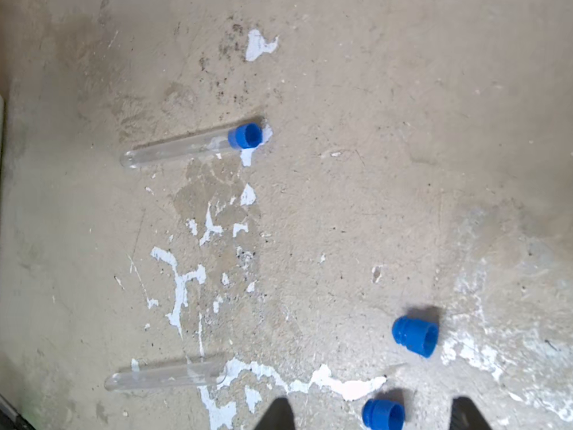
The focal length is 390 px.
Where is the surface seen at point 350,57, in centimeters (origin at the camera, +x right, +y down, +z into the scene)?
(3.9, -8.7, 22.2)

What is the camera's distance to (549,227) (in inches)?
5.95

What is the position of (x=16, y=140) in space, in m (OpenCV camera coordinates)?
(-0.321, -0.087, 0.555)

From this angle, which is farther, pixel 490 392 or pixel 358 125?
pixel 358 125

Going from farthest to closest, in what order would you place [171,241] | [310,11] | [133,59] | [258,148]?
[133,59]
[171,241]
[258,148]
[310,11]

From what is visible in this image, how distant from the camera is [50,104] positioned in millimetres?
493

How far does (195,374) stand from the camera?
12.16 inches

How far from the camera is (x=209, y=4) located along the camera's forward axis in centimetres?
31.0

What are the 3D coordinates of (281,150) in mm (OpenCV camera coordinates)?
(-1, -40, 259)

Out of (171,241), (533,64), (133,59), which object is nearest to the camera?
(533,64)

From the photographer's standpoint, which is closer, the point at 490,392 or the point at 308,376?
the point at 490,392

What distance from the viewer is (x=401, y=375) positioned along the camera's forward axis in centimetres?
20.1

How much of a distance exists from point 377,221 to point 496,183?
6.7 centimetres

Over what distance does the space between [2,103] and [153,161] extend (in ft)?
1.132

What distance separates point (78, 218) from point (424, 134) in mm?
377

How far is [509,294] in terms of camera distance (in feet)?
0.536

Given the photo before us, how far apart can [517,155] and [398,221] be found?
68mm

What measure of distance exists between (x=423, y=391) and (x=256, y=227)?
14.4cm

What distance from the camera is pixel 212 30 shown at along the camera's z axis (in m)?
0.307

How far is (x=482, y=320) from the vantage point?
0.563 ft

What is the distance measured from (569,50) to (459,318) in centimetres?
12.6

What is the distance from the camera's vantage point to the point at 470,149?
175 mm

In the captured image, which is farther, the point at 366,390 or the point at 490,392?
the point at 366,390
